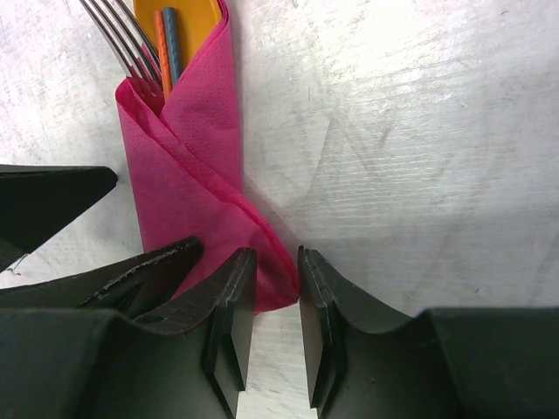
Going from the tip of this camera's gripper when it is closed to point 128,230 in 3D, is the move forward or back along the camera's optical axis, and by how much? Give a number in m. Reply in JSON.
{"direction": "forward", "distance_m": 0.059}

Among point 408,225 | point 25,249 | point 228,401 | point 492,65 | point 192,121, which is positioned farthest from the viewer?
point 25,249

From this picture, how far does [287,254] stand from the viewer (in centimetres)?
15.3

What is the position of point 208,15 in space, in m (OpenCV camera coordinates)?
(-0.028, -0.078, 0.137)

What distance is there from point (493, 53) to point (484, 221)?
0.05 meters

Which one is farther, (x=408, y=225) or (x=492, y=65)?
(x=408, y=225)

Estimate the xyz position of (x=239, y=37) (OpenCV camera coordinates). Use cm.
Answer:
(-1.5, -6.9, 13.8)

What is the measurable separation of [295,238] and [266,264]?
1.7cm

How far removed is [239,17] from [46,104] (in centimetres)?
15.0

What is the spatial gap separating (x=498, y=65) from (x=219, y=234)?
12.2cm

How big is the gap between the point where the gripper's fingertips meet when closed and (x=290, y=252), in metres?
0.01

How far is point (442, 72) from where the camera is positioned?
10.9 cm

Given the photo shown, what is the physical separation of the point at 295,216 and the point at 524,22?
3.89 inches

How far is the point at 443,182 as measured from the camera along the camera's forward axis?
0.386 ft

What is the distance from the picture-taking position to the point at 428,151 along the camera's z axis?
0.384 ft

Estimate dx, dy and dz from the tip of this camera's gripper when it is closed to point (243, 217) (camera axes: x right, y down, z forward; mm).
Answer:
(-12, -15, 2)

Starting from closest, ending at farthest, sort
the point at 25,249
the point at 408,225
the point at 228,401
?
the point at 228,401, the point at 408,225, the point at 25,249

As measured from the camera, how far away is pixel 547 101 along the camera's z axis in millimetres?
98

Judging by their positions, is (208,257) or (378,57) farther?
(208,257)

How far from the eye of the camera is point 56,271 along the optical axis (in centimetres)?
26.6

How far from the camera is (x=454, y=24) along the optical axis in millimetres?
104

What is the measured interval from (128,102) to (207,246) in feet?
0.25

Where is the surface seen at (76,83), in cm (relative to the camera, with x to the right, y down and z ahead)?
(-11.4, -7.1, 19.3)

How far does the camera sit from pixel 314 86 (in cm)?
13.0

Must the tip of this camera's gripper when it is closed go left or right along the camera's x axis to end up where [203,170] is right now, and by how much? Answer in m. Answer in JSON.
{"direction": "left", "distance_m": 0.030}

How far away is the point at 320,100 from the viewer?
130mm

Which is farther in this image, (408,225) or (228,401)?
(408,225)
